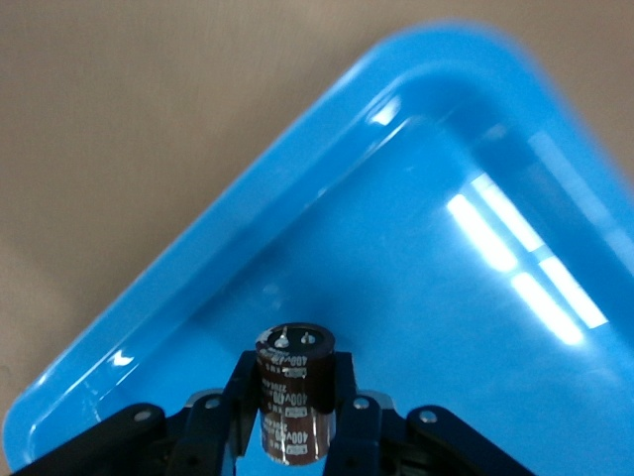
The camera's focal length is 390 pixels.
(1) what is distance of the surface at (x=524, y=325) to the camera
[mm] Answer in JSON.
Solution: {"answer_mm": 162}
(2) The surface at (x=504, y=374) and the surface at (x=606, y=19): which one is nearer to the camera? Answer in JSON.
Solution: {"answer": "surface at (x=606, y=19)"}
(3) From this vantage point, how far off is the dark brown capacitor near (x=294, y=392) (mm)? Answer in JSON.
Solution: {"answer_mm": 131}
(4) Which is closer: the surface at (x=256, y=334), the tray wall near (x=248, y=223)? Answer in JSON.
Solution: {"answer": "tray wall near (x=248, y=223)"}
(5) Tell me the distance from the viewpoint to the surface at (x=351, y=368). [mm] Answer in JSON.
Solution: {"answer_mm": 145}
